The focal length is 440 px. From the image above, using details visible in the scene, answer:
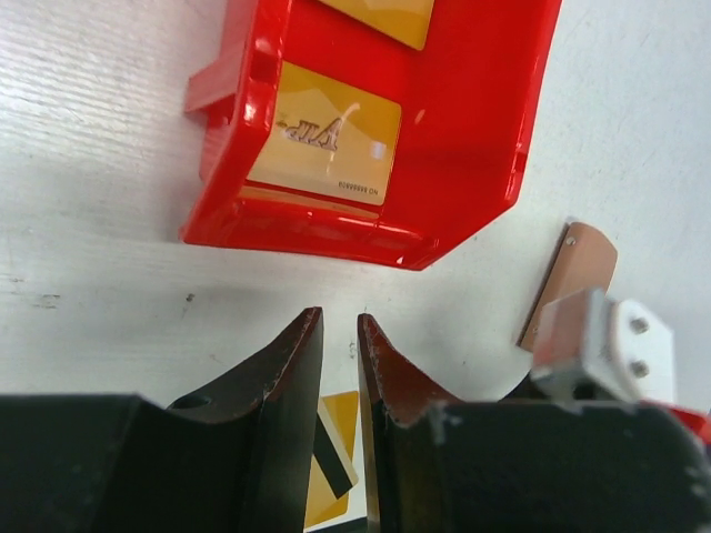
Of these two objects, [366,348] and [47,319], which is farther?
[47,319]

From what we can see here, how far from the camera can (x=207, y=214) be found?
149 millimetres

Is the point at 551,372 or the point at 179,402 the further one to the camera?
the point at 551,372

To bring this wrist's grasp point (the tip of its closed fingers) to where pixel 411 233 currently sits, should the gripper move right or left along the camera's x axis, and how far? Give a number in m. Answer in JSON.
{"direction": "right", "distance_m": 0.031}

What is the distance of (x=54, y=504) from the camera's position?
2.9 centimetres

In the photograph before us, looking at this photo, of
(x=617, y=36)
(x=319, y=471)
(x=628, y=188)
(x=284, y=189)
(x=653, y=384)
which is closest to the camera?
(x=653, y=384)

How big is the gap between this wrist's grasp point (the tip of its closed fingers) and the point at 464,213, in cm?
8.3

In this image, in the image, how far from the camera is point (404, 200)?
0.227 meters

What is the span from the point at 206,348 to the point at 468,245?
17.3cm

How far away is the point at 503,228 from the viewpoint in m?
0.300

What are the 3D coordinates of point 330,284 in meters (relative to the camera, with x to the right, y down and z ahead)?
(-0.012, 0.007, 0.234)

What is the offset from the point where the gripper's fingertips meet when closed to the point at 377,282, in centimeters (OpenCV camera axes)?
(1.9, -1.1, 10.1)

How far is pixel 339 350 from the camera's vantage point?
0.247 metres

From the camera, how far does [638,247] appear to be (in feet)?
1.348

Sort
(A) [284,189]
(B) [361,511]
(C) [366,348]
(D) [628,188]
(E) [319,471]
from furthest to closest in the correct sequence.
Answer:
(D) [628,188]
(B) [361,511]
(E) [319,471]
(A) [284,189]
(C) [366,348]

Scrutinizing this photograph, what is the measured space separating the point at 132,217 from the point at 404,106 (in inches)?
5.61

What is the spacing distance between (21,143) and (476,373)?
0.291 m

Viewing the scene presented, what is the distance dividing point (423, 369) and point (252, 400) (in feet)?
0.739

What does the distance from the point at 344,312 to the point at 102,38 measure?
163 mm

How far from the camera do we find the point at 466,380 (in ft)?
1.031

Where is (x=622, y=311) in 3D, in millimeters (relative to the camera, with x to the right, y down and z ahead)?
(98, 15, 157)

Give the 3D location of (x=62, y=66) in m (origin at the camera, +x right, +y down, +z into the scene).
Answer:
(-0.103, -0.073, 0.153)

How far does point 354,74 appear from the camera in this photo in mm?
211

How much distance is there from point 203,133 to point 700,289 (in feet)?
1.943

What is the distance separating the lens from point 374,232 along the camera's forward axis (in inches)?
7.45

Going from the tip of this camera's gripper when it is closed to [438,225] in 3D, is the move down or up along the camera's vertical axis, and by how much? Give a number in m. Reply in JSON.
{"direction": "up", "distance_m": 0.039}

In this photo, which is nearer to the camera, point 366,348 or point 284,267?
point 366,348
